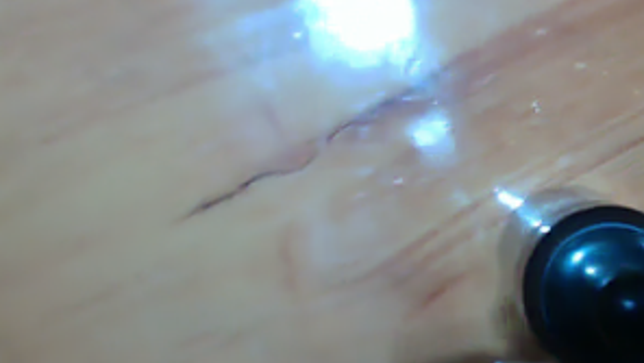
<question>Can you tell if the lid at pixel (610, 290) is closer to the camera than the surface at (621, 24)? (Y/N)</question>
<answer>Y</answer>
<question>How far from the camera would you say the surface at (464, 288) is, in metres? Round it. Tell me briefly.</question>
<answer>The surface at (464, 288) is at a depth of 0.48 m.</answer>
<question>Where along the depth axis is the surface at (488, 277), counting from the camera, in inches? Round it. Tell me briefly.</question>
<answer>Measured from the camera, the surface at (488, 277) is 19 in away.</answer>
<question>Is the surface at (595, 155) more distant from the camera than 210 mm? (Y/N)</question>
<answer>Y</answer>
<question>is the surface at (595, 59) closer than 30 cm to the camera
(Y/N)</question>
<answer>N</answer>
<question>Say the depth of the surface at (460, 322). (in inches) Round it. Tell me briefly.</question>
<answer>The range from the camera to the surface at (460, 322) is 19 in.</answer>
